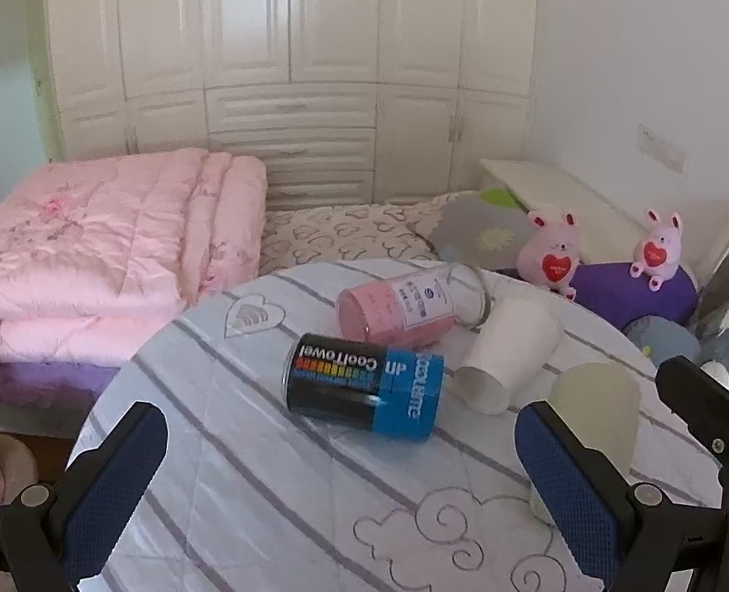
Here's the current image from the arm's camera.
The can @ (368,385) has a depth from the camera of 28.2 centimeters.
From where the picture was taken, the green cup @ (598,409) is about 24.9 centimeters away.
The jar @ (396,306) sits 34.6 centimeters from the camera.
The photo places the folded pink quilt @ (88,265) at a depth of 74.1 centimeters.
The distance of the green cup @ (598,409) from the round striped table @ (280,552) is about 22.8 centimeters.
